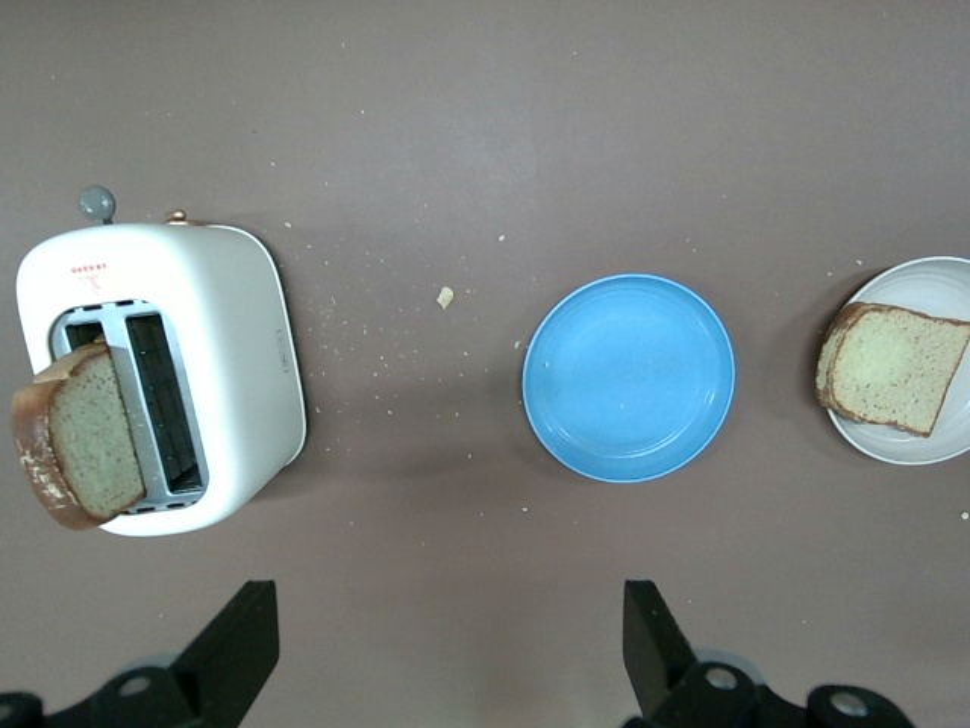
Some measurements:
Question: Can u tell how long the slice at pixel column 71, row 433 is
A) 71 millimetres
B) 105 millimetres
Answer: B

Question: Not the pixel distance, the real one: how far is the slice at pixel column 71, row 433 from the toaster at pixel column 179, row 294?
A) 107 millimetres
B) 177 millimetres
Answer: A

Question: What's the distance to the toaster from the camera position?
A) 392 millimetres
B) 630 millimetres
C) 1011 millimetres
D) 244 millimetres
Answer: A

